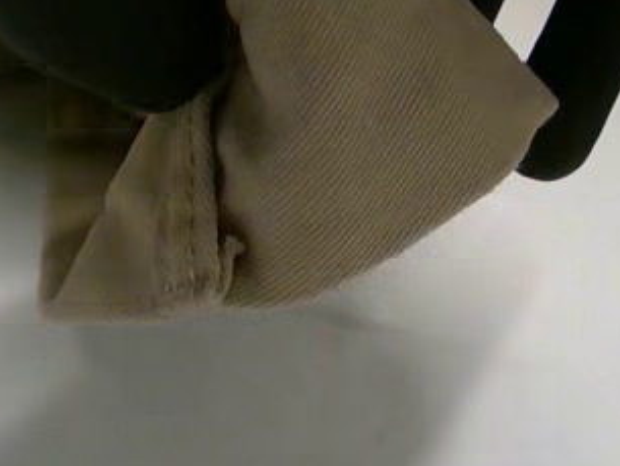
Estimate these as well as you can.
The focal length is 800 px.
How far from the cloth at pixel (348, 62) is the spot at pixel (434, 436) (inches)? Round it.
4 in.
At what distance from the camera does the cloth at pixel (348, 62) appear (inches)? Round it.
4 in.
how much further is the spot at pixel (434, 436) than the spot at pixel (299, 19) from the cam
Answer in inches. Round it.
4 in.
Let me know the depth of the spot at pixel (206, 336). Answer in inches. Round it.
7 in.
Less than 2.8 in from the camera: is that where the spot at pixel (310, 422) is? (yes/no)
No.
how far is it the spot at pixel (310, 422) to the spot at pixel (192, 403)
Answer in inches. Round it.
1 in.
Depth of the spot at pixel (125, 47) from the viewer (inches)? Round it.
3 in.
Depth-wise, which is further back, the spot at pixel (553, 444) or the spot at pixel (192, 403)?
The spot at pixel (553, 444).
